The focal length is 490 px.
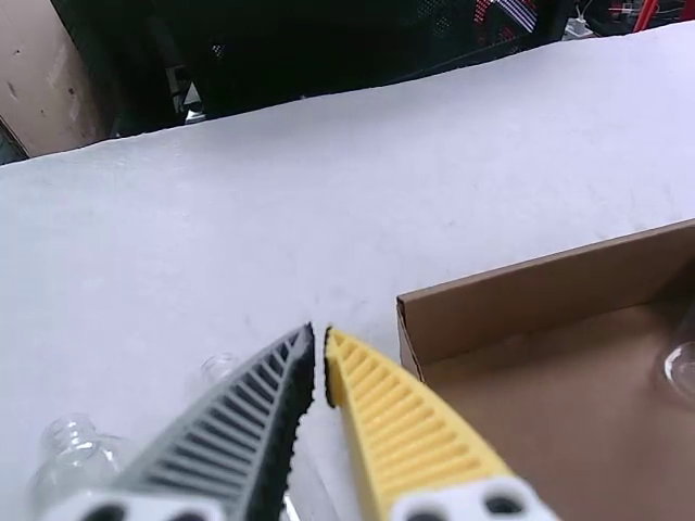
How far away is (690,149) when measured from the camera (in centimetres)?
33.9

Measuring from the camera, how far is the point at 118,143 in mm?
411

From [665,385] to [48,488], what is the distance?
0.273 meters

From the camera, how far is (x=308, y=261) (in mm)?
296

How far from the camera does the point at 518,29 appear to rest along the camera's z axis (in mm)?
570

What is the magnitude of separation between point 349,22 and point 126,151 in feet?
0.812

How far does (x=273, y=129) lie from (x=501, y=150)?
0.181 metres

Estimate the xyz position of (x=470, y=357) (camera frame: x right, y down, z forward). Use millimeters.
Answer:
(60, 46, 236)

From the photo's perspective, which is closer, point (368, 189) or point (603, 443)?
point (603, 443)

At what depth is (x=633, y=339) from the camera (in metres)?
0.234

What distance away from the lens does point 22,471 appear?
22.0 cm

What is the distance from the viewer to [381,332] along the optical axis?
0.837 ft

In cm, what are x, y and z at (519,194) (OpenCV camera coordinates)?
(11.4, -4.4, 32.2)

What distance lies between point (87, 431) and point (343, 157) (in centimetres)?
24.1

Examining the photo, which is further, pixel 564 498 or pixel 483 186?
pixel 483 186

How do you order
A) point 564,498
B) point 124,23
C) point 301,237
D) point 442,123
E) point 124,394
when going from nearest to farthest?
point 564,498
point 124,394
point 301,237
point 442,123
point 124,23

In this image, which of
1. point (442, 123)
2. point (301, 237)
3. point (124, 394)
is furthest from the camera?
point (442, 123)

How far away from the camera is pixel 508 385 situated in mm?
223

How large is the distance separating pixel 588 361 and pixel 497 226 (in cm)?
10.3

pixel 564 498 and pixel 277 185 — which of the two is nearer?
pixel 564 498

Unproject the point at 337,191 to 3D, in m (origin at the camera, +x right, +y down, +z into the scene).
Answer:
(-0.006, -0.049, 0.340)

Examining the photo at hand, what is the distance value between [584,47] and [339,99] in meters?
0.236

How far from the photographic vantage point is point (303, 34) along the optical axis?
18.47 inches
